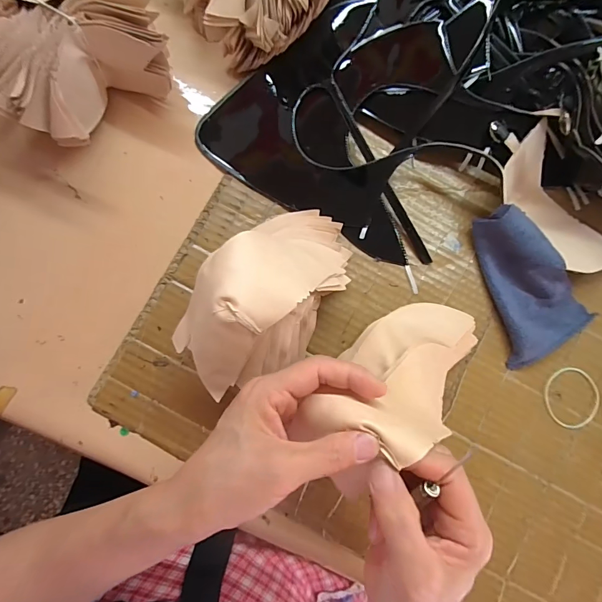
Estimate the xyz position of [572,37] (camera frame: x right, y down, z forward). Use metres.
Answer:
(0.241, -0.234, 0.332)

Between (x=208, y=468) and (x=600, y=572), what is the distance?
0.38m

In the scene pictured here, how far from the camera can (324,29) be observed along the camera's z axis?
1.324ft

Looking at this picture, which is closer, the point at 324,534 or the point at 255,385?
the point at 255,385

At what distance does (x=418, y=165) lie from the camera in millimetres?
382

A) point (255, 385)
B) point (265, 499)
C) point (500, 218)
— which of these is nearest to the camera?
point (265, 499)

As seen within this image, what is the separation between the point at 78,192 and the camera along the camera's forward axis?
36.8 cm

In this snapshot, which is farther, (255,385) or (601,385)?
(601,385)

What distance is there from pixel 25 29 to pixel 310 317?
31.6 centimetres

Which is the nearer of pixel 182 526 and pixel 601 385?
pixel 182 526

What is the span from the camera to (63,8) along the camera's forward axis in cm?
30.3

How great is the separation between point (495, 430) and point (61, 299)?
16.44 inches

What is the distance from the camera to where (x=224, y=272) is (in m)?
0.26

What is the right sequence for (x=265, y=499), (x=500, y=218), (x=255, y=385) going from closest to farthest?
(x=265, y=499), (x=255, y=385), (x=500, y=218)

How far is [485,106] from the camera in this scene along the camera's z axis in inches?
13.51

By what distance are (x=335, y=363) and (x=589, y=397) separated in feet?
0.96

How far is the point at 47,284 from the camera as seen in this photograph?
356 mm

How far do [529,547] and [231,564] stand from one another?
0.872 ft

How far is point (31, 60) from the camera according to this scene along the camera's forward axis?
0.29 metres

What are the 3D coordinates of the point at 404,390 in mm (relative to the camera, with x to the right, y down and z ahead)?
(81, 70, 302)

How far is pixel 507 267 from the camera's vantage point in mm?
360

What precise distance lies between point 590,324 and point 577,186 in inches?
5.47

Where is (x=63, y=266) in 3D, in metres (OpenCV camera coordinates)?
(-0.219, -0.032, 0.360)
